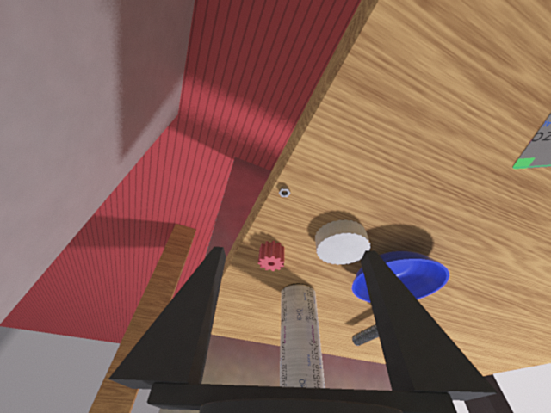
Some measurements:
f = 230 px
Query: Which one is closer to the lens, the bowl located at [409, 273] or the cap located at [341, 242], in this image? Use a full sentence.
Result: In the depth comparison of the bowl located at [409, 273] and the cap located at [341, 242], the closer one is the cap.
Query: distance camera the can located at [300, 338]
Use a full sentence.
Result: The can located at [300, 338] lies at roughly 0.287 meters from the camera.
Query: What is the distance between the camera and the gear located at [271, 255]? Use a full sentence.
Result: The camera sees the gear located at [271, 255] at a depth of 0.261 meters.
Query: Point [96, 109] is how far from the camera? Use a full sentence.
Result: In camera coordinates, point [96, 109] has a depth of 0.465 meters.
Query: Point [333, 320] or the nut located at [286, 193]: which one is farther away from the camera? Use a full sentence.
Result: Comparing how far point [333, 320] and the nut located at [286, 193] are from the camera, the farther is point [333, 320].
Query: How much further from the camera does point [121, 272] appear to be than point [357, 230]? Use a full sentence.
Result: The distance from the camera to point [121, 272] exceeds that to point [357, 230] by 1.837 meters.
